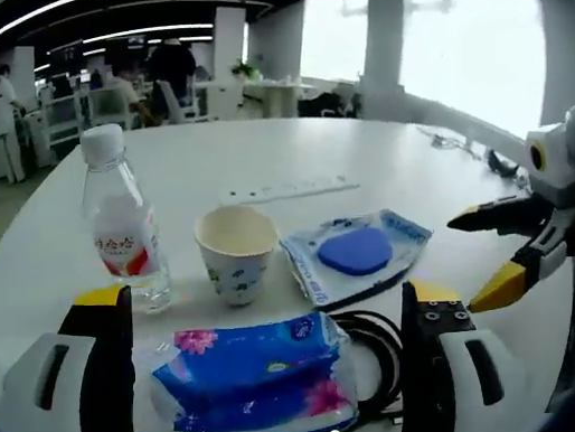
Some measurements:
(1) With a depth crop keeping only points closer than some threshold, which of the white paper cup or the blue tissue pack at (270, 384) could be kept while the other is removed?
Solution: the blue tissue pack
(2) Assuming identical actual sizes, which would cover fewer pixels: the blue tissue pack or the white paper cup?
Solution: the white paper cup
